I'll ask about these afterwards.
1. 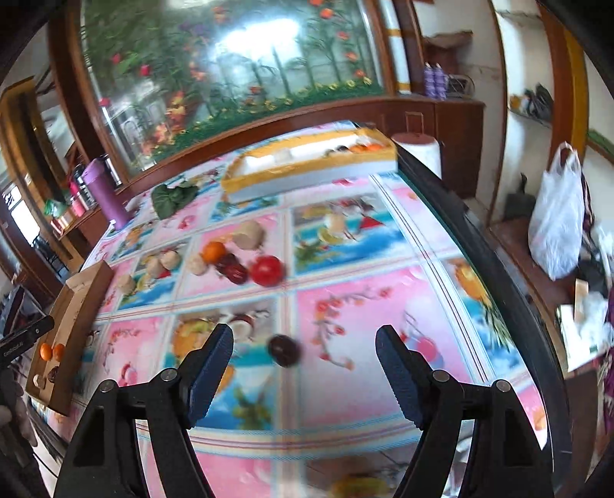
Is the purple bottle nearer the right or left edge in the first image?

left

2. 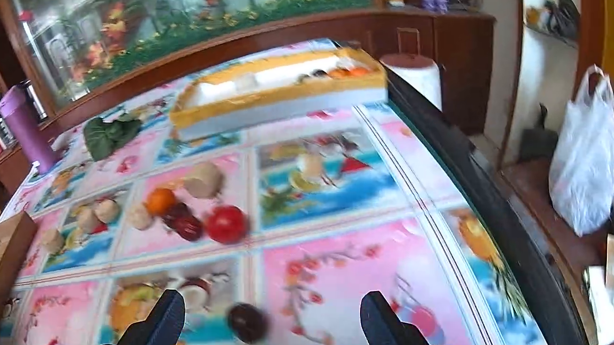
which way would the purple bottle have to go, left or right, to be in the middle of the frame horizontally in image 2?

right

